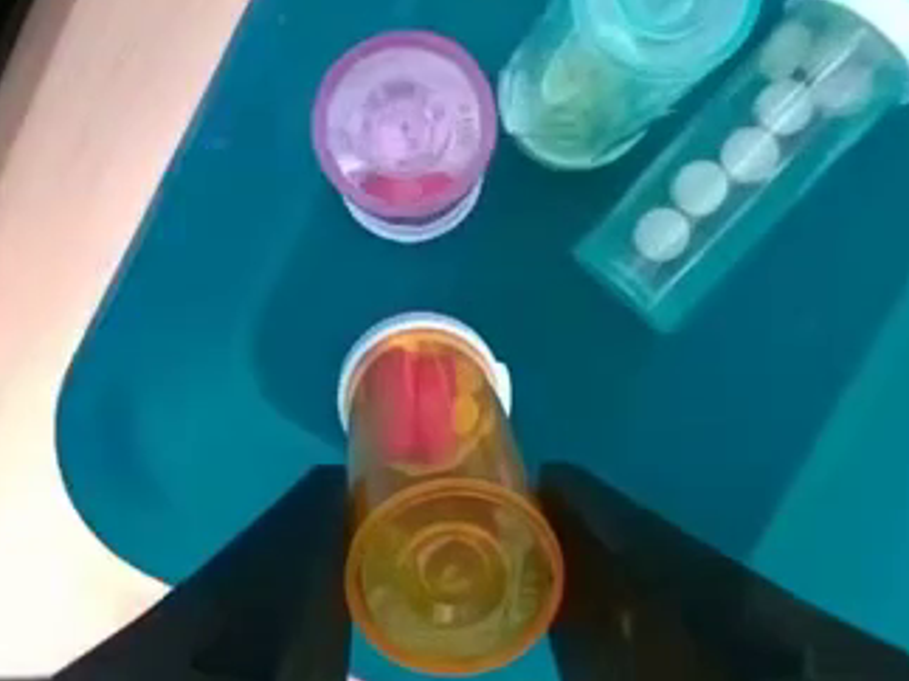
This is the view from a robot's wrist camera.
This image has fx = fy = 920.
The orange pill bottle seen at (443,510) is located 2.2 centimetres from the end effector's fingertips.
